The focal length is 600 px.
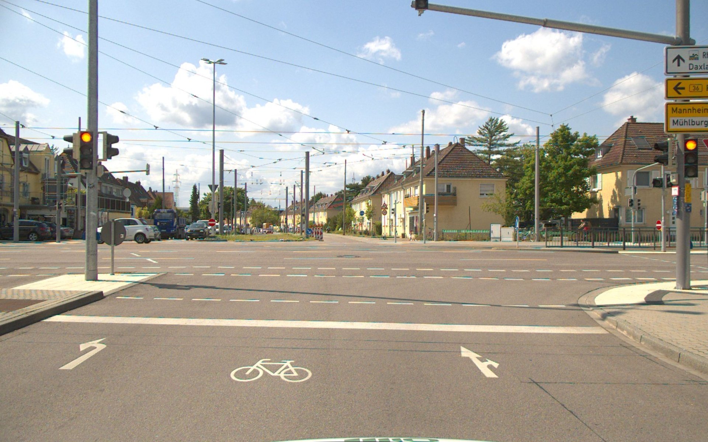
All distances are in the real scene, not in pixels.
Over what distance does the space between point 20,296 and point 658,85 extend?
42.9ft

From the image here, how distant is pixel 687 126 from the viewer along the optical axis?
12.8m

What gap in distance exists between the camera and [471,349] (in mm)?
7237

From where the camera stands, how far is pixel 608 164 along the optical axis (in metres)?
50.3

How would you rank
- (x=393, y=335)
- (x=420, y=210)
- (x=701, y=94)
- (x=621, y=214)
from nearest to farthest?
(x=393, y=335), (x=701, y=94), (x=621, y=214), (x=420, y=210)

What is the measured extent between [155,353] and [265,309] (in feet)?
10.8

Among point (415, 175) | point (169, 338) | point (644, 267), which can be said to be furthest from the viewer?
point (415, 175)

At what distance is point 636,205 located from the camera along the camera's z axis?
44.5m

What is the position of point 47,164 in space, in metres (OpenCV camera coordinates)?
(-32.87, -5.28, 62.69)

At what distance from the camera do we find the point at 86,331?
25.4 ft

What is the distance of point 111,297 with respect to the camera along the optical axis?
423 inches

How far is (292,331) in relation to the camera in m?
8.04

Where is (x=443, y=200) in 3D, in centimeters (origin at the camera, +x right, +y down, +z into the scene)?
(868, -167, 6222)

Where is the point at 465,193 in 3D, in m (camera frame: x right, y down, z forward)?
(11.36, -2.49, 63.70)

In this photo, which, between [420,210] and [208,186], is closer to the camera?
[208,186]

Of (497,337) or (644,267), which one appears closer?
(497,337)

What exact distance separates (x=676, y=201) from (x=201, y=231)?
139 ft

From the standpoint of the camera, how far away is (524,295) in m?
12.4

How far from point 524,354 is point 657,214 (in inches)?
1887

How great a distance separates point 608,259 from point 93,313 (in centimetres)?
1721

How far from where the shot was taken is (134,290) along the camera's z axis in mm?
11750

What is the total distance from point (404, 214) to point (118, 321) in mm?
65637
